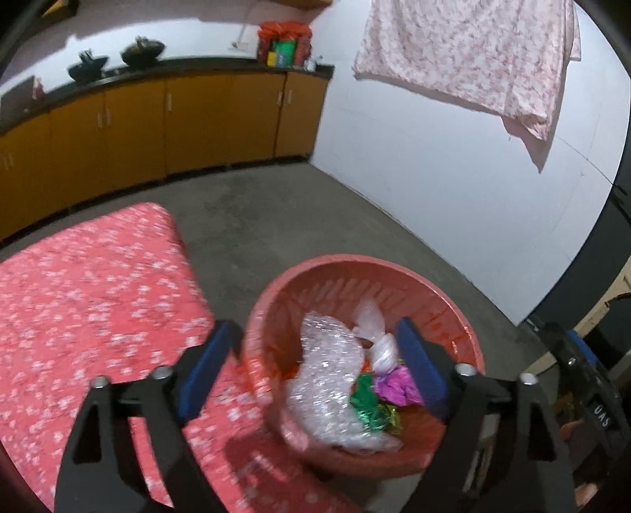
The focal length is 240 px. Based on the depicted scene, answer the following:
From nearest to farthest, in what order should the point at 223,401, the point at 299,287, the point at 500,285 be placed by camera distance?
the point at 223,401 → the point at 299,287 → the point at 500,285

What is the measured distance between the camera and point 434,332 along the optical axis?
12.31 inches

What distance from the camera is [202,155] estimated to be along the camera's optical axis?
1359 millimetres

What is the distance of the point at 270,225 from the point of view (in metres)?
1.208

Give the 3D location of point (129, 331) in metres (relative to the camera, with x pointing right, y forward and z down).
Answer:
(-0.182, 0.177, 0.073)

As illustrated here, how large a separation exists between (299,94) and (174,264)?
167.2cm

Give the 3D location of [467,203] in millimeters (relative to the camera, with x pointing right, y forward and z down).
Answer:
(787, 1064, -279)

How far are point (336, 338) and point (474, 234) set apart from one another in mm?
1141

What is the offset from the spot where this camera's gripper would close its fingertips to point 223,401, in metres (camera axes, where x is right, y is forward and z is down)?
(-0.073, 0.028, 0.080)

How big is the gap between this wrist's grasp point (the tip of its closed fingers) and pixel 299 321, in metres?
0.201

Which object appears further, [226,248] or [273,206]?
[273,206]

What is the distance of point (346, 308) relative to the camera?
370 mm

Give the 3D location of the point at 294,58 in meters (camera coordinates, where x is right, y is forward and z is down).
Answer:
(-0.166, 1.461, -1.590)

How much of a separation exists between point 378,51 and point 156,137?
1446mm

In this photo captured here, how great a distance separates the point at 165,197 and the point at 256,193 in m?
0.573

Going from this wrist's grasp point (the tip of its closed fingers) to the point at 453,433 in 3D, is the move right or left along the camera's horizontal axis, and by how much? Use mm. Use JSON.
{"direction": "right", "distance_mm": 36}

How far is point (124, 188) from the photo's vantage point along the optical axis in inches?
45.33

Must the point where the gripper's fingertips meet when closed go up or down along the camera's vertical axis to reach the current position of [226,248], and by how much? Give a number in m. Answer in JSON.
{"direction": "up", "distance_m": 0.072}

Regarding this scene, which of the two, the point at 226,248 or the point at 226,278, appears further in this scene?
the point at 226,248

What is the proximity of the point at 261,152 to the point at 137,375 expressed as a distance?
5.657ft

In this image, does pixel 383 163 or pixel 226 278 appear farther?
pixel 383 163

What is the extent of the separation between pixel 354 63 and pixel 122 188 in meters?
1.708

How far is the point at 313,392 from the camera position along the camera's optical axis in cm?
23.9

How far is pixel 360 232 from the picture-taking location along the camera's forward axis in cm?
131.4

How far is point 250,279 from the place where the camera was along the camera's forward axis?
921mm

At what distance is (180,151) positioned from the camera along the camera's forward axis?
48.89 inches

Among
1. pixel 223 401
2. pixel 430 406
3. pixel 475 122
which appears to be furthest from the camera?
pixel 475 122
